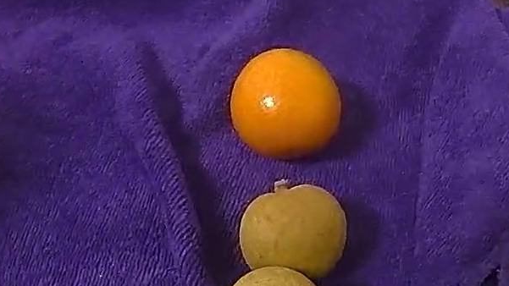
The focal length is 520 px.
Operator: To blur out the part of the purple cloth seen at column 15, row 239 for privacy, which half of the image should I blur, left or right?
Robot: left
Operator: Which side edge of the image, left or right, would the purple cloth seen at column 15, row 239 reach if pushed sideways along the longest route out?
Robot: right
